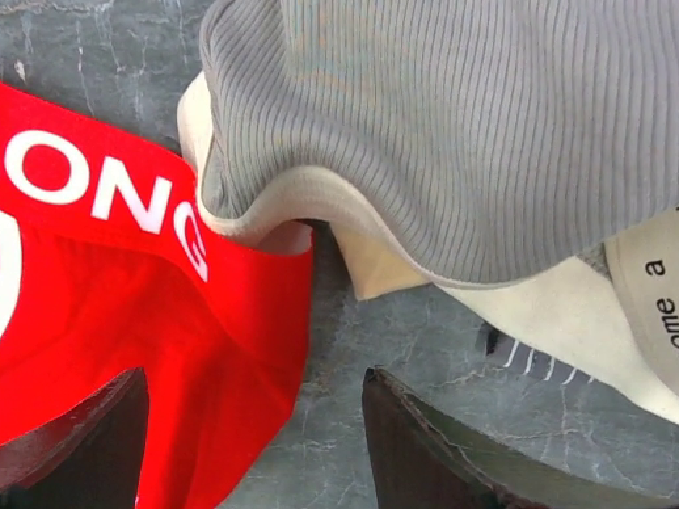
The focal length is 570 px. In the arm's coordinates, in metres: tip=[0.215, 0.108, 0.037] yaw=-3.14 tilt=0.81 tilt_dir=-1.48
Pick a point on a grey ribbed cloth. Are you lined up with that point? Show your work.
Grey ribbed cloth: pixel (523, 121)
Where the gripper would land if it went straight down: (260, 369)
Error right in the image ~ 0.054 m
Error up in the image ~ 0.057 m
Image right, in the arm's axes = (cos(yaw), sin(yaw)) = (cos(-3.14), sin(-3.14)) = (-1.000, -0.002)
Image up, in the arm's axes = (-sin(yaw), cos(yaw)) = (0.002, -1.000)
Move = error right * image right + error up * image up = 0.054 * (-1.000, -0.002) + 0.057 * (0.002, -1.000) = (-0.054, -0.057) m
Goal = tip + move = (0.215, 0.108) + (-0.054, -0.057) = (0.161, 0.051) m
Distance to move = sqrt((-0.054)**2 + (-0.057)**2) = 0.079 m
Lined up (within 0.02 m)? 0.079 >= 0.02, so no
